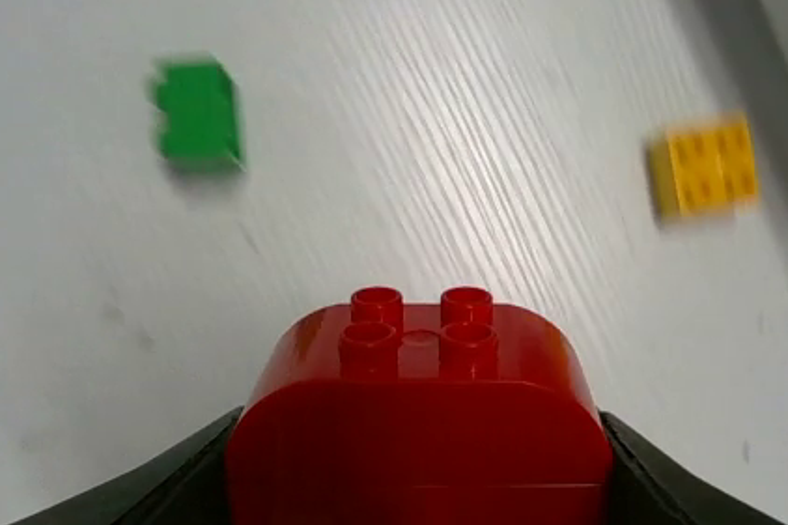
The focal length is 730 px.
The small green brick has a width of 24 mm.
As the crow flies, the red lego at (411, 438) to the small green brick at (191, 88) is 168 mm.
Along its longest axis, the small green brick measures 40 mm.
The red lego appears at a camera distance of 116 mm.
